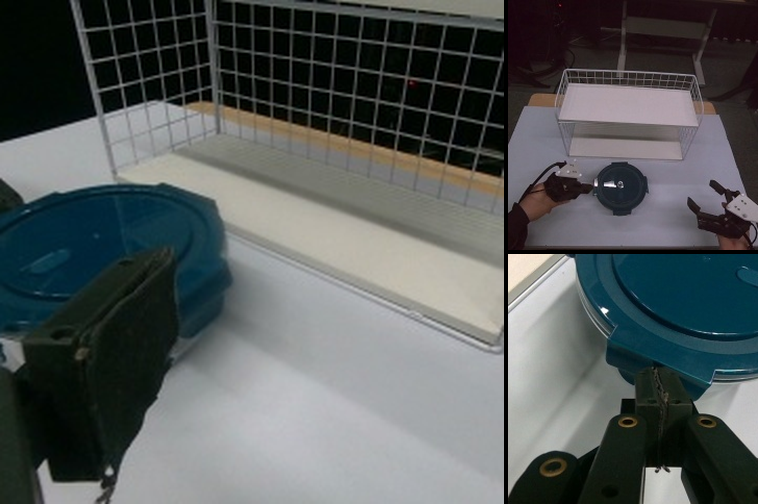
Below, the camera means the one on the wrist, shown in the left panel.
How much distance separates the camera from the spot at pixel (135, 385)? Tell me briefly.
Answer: 3.1 inches, roughly.
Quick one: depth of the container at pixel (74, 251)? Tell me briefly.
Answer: Maybe 11.8 inches.
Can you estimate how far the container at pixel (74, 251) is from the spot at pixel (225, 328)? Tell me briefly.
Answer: I get 4.2 inches.
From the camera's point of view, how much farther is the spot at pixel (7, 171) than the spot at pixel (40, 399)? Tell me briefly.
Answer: About 18.2 inches further away.
